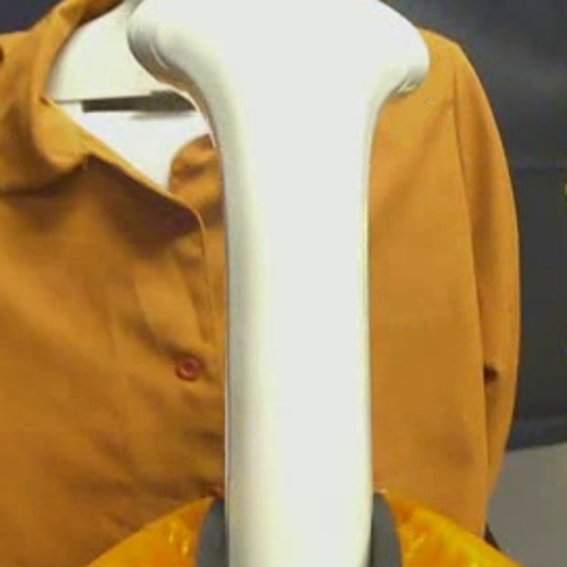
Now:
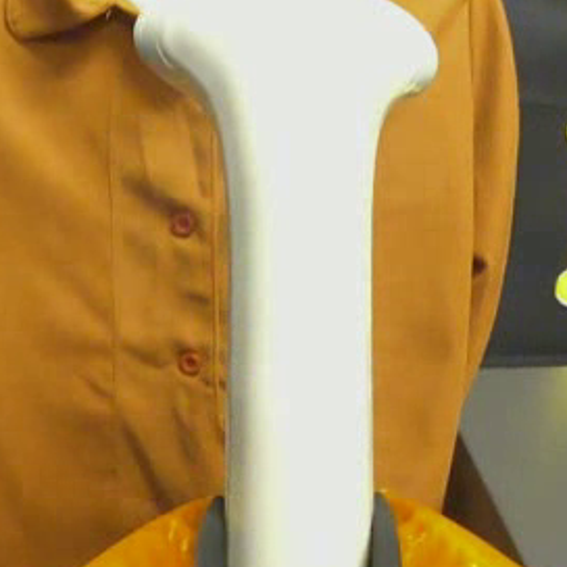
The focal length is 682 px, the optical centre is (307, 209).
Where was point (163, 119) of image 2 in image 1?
[154, 267]
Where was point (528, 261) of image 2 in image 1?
[541, 327]
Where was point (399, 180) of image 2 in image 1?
[401, 302]
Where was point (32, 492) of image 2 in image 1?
out of view
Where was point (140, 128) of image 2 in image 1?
[132, 276]
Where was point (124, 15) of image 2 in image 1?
[99, 161]
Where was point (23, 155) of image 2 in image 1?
[19, 305]
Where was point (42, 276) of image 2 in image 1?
[55, 422]
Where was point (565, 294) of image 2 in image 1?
out of view
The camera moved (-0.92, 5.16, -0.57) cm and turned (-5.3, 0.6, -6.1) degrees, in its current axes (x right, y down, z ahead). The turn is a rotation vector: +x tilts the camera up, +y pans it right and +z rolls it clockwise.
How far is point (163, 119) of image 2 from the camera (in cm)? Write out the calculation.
Match in image 1: (154, 267)
Lens distortion: too large to triangulate
Depth ≈ 40.8 cm
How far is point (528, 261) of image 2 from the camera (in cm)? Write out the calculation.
Match in image 1: (541, 327)
Lens distortion: too large to triangulate
Depth ≈ 90.8 cm
